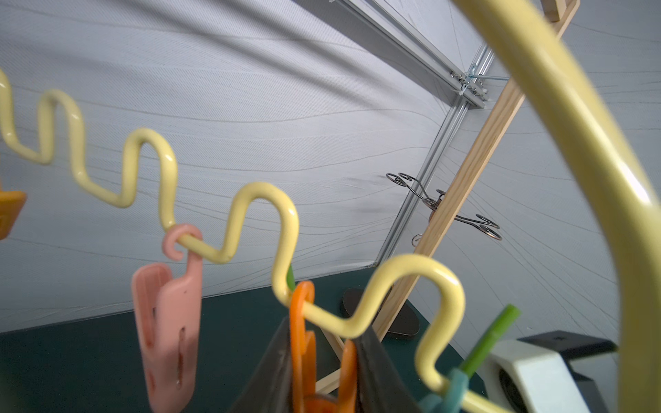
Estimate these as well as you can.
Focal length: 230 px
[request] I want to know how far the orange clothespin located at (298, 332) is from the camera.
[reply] 78 millimetres
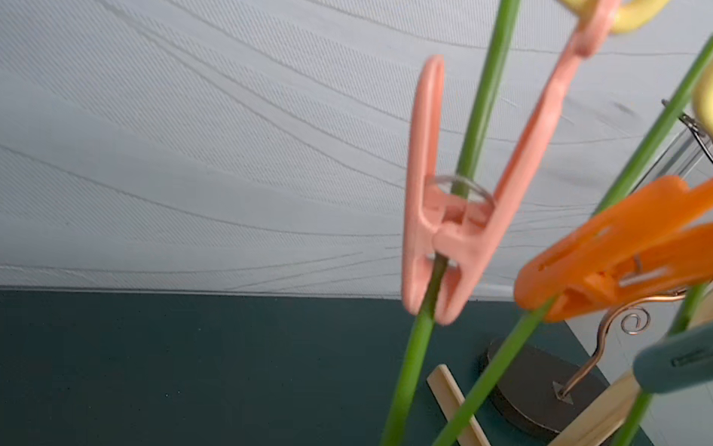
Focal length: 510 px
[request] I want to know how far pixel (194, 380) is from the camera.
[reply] 418 millimetres
